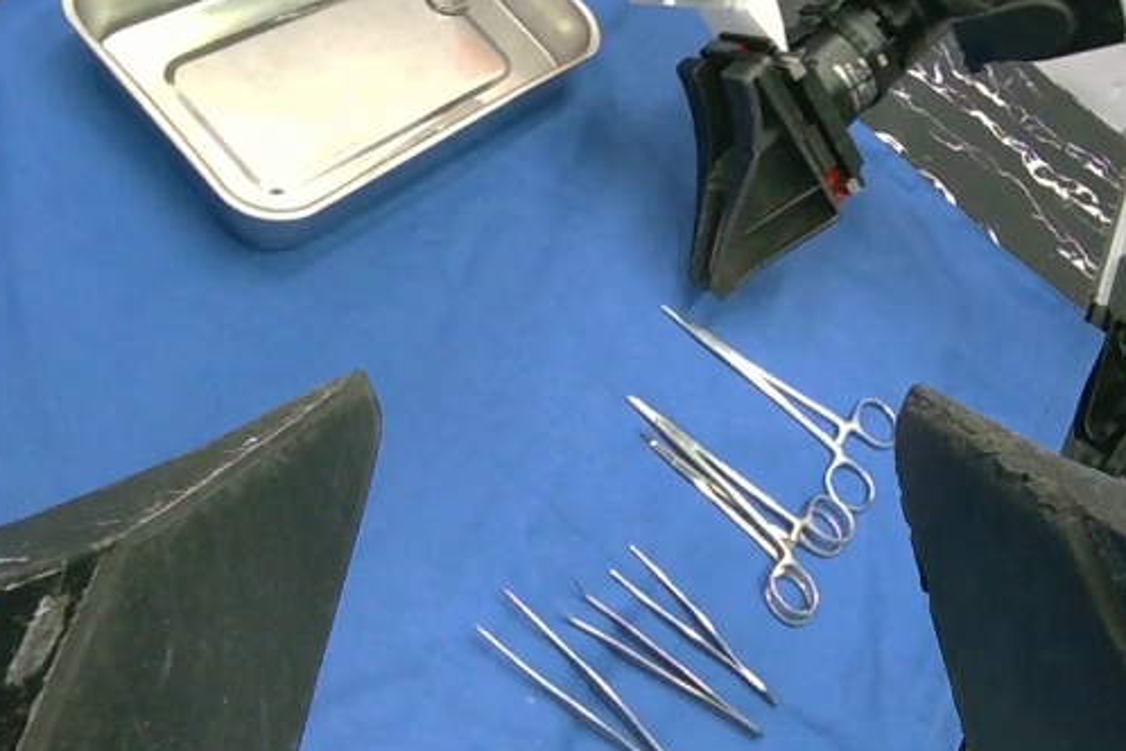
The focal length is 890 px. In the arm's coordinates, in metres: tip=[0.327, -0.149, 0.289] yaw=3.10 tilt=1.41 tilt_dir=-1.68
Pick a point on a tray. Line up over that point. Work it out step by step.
Tray: at (299, 105)
Going straight down, the gripper lands at: (365, 635)
Offset right in the picture ≈ -0.076 m
Offset up in the picture ≈ 0.255 m
Picture right, in the arm's axes = (cos(yaw), sin(yaw)) = (cos(3.10), sin(3.10)) = (-0.999, 0.042)
Picture up, in the arm's axes = (-sin(yaw), cos(yaw)) = (-0.042, -0.999)
Move = offset right · picture right + offset up · picture up = -0.076 · (-0.999, 0.042) + 0.255 · (-0.042, -0.999) = (0.065, -0.258) m
New position = tip + move = (0.327, -0.149) + (0.065, -0.258) = (0.392, -0.407) m
Length of the move = √(0.065² + (-0.258)²) = 0.266 m
Lined up before moving (within 0.02 m)? 0.266 ≥ 0.02, so no
